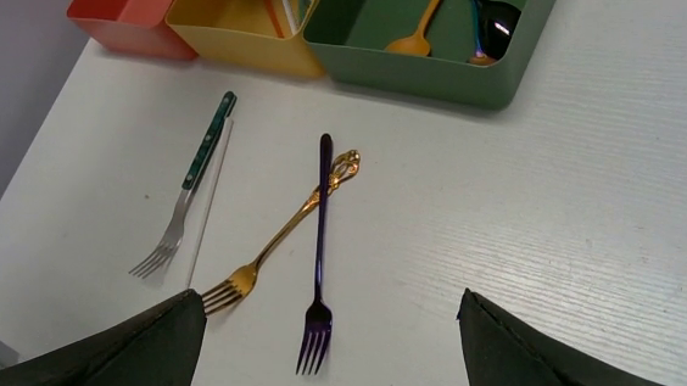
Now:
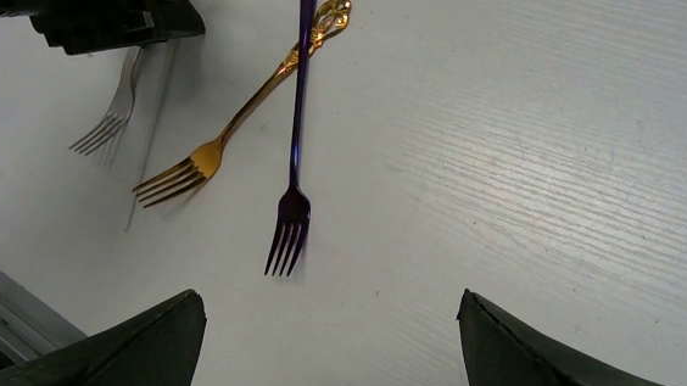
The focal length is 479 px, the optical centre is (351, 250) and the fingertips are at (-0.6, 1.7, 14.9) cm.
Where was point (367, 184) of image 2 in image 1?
[378, 296]
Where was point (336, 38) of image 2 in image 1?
[349, 182]
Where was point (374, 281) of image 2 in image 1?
[388, 376]
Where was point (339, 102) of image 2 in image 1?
[353, 231]
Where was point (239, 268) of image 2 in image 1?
[272, 370]
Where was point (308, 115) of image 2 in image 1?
[328, 241]
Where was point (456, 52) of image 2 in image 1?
[443, 191]
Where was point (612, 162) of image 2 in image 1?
[571, 271]
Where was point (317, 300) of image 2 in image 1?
out of view
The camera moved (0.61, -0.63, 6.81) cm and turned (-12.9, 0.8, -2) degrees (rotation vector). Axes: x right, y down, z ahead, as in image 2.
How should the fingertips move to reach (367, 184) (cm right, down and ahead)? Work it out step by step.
Same point in image 1: (378, 296)
Lens distortion: small
Corrected for the turn = (378, 296) rotated by (12.9, -0.8, 2) degrees = (372, 188)
Disparity in x = 372 − 367 = 5 px, too small to triangulate
Depth ≈ 30.5 cm
Right of the camera = (x − centre x) × depth / focal length = (367 − 351) × 30.5 / 479 = 1.0 cm
Down from the camera = (y − centre y) × depth / focal length = (184 − 250) × 30.5 / 479 = -4.2 cm
Offset = (right, down, depth) − fingertips = (1.0, -4.2, 30.5) − (-0.6, 1.7, 14.9) = (1.6, -5.9, 15.6) cm
Between the fingers? no
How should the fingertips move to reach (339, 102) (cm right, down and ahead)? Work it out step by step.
Same point in image 1: (353, 231)
Lens distortion: small
Corrected for the turn = (353, 231) rotated by (12.9, -0.8, 2) degrees = (349, 120)
Disparity in y = 120 − 102 = 18 px
Pixels from centre = 120 − 250 = -130 px
Depth = (focal length × move down − pixels from centre × move ahead) / disparity = (479 × (-0.63) − (-130) × 6.81) / 18 = (-301.77 − (-885.3)) / 18 = 583.53 / 18 = 32.4 cm
Right of the camera = (x − centre x) × depth / focal length = (339 − 351) × 32.4 / 479 = -0.8 cm
Down from the camera = (y − centre y) × depth / focal length = (102 − 250) × 32.4 / 479 = -10.0 cm
Offset = (right, down, depth) − fingertips = (-0.8, -10.0, 32.4) − (-0.6, 1.7, 14.9) = (-0.2, -11.7, 17.5) cm
Between the fingers? no
